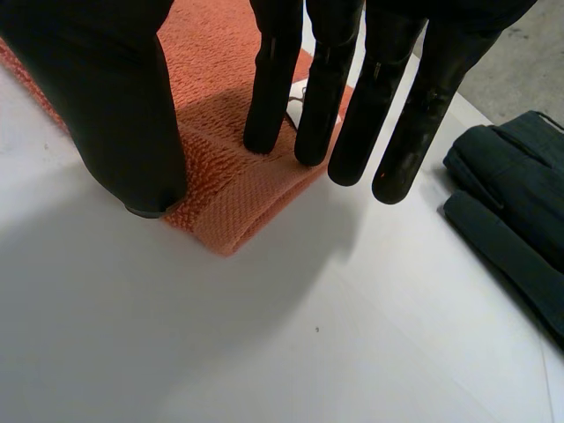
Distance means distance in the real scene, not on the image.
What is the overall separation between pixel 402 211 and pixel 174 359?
0.161 metres

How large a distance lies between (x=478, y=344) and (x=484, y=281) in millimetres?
47

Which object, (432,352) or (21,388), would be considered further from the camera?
(432,352)

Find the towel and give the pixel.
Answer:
(229,204)

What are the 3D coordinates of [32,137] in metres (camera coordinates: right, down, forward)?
(-0.084, -0.024, 0.117)

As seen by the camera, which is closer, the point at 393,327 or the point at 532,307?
the point at 393,327

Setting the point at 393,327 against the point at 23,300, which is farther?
the point at 393,327

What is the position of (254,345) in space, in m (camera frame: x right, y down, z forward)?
(-0.008, 0.045, 0.114)

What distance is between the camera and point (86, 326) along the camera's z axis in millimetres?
93

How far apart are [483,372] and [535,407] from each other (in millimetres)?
32

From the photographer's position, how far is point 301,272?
14.3 centimetres

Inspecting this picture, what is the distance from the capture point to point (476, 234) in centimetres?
22.3

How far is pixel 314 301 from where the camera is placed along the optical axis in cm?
13.7

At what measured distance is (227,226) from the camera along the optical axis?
0.414ft

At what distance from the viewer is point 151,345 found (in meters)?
0.099

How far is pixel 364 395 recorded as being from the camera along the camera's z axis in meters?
0.124

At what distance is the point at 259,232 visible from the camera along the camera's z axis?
0.466 ft

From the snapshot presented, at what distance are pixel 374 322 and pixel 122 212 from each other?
0.108 m

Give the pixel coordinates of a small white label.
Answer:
(300, 92)
